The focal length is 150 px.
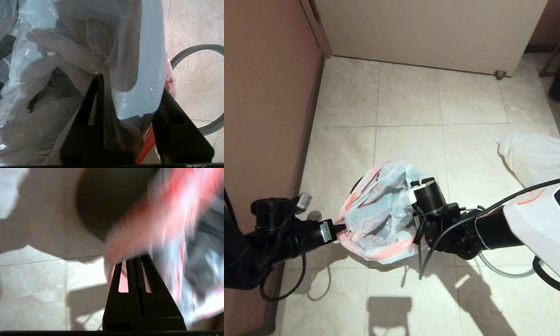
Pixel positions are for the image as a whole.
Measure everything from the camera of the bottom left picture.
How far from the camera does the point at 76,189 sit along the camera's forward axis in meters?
0.341

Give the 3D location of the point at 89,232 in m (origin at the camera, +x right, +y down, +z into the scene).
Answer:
(-0.055, -0.049, 0.382)

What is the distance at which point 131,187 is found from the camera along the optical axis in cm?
41.5

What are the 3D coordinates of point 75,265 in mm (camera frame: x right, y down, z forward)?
(-91, 33, 383)

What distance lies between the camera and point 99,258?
1.372 ft

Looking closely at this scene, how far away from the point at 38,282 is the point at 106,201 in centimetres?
25.1

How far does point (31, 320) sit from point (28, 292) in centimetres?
7.4

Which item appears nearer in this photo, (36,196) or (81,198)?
(36,196)

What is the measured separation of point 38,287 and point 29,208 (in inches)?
6.82

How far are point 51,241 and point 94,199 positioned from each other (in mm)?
140

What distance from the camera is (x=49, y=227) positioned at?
1.081ft

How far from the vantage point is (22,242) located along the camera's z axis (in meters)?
0.309

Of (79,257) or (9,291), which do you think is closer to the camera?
(9,291)

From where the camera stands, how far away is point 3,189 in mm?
273

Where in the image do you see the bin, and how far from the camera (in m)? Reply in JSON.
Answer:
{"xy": [106, 203], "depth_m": 0.387}

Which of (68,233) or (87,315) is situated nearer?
(68,233)

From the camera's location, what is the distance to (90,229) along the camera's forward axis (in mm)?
382

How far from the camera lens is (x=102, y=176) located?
366mm
